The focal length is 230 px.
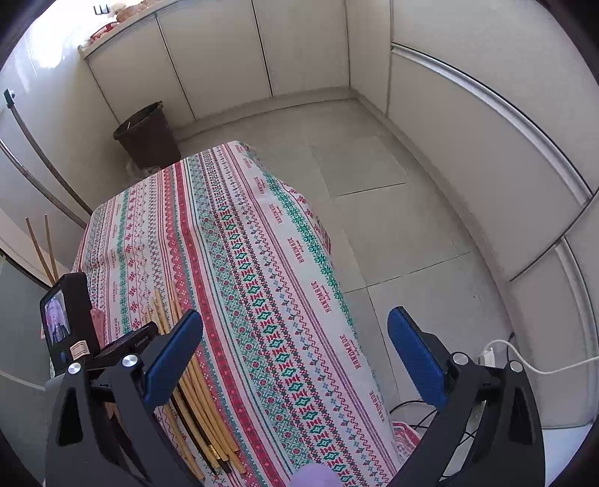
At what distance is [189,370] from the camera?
229 mm

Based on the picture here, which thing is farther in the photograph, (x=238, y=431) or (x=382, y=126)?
(x=382, y=126)

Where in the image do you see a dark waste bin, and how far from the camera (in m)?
[148, 135], 0.719 m

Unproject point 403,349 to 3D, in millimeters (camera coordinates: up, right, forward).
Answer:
(-46, 48, 88)

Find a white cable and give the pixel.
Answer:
[523, 360]

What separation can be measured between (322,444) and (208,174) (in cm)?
45.8

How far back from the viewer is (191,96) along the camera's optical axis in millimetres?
853

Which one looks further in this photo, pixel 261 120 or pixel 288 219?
pixel 261 120

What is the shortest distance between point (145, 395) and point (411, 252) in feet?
2.049

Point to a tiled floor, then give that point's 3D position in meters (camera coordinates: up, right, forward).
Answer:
[374,210], at (0.110, 0.234, 0.647)

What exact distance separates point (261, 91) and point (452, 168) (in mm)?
914

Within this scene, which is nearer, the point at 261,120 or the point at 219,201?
the point at 219,201

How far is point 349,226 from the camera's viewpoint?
63.1cm

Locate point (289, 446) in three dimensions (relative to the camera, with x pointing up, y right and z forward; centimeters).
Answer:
(-20.9, -0.7, 17.5)

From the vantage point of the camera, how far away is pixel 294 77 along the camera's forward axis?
0.898 m

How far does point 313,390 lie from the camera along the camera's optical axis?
0.207 m

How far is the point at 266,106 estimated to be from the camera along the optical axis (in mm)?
1014

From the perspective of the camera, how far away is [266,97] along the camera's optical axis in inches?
38.12

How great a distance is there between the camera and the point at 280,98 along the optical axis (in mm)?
993

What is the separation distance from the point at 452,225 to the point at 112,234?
0.882 m
